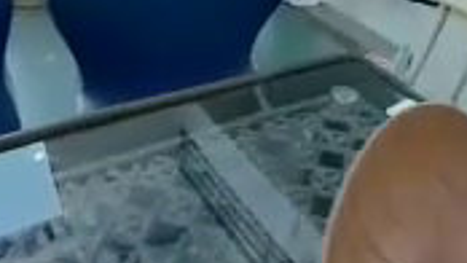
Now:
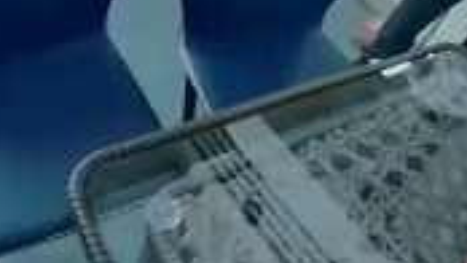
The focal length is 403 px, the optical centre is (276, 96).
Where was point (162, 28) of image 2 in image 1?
hidden
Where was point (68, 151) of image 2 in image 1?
out of view
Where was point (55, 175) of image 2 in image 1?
out of view
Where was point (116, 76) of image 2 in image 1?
[5, 126]
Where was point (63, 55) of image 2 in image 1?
out of view
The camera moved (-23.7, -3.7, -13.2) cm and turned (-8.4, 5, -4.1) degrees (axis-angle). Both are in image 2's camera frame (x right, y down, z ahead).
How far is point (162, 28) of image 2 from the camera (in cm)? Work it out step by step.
In image 1: hidden, so can't triangulate
Depth ≈ 174.7 cm
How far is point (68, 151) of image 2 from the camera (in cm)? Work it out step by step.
In image 1: out of view, so can't triangulate
Depth ≈ 58.9 cm
